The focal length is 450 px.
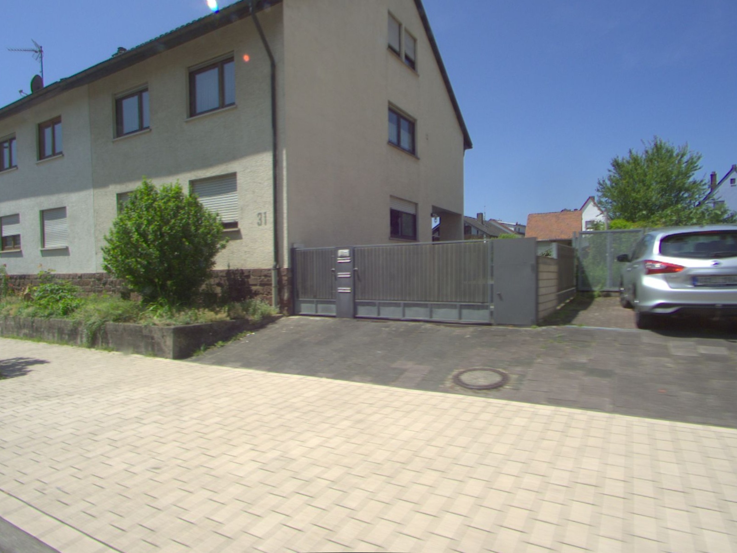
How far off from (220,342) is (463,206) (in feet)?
47.7

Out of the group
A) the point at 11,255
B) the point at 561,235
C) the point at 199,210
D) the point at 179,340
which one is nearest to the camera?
the point at 179,340

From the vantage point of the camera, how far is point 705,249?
6900mm

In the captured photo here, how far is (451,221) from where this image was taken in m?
20.7

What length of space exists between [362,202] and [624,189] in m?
19.5

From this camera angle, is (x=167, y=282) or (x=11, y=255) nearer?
(x=167, y=282)

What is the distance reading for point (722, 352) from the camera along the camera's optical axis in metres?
5.88

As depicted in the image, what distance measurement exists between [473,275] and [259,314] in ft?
14.5

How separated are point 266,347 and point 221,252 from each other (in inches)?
160

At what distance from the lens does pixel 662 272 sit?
21.9 feet

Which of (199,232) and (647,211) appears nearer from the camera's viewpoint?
(199,232)

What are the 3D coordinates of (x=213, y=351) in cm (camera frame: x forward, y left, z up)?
(803, 279, -130)

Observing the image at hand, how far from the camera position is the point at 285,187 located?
1008 centimetres

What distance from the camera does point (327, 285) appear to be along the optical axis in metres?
9.68

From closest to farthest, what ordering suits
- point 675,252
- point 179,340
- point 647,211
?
point 675,252
point 179,340
point 647,211

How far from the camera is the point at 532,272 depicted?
7551mm

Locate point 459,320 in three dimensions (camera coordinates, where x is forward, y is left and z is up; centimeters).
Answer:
(821, -164, -76)

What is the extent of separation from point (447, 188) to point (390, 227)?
219 inches

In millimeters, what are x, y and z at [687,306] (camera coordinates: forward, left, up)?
(6414, -4409, -407)

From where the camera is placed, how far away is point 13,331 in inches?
429

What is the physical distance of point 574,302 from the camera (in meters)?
10.6

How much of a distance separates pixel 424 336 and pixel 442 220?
1384 cm
